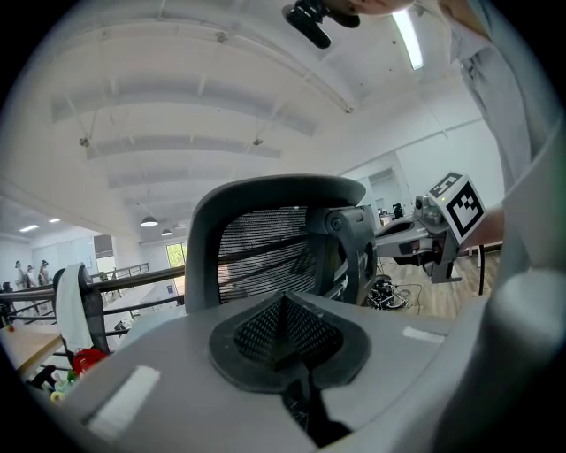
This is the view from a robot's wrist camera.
I want to know how far the spot at pixel (225,131) is from the camera. Measure in feet.
Answer:
~9.4 ft
How much further from the camera does the spot at pixel (307,111) appear to be than the spot at pixel (393,263) (feet)?
Answer:
~1.2 ft
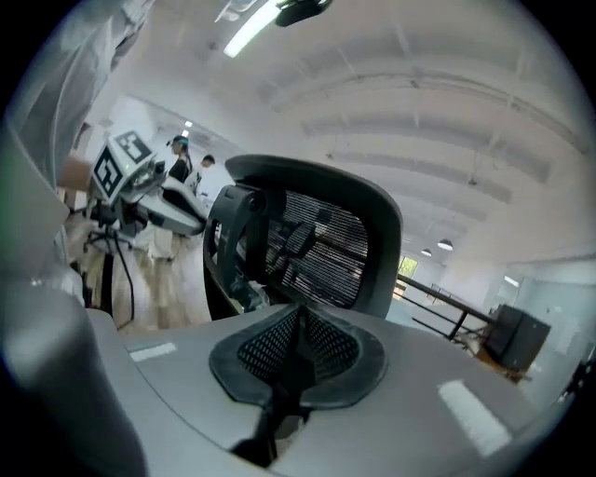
I want to know how far the spot at pixel (174,219) is from the camera. Measure in feet.
Answer:
~0.5 ft
How much further from the camera does the spot at pixel (181,200) appear to be than the spot at pixel (181,218) (feet)?
Answer:
~0.1 ft
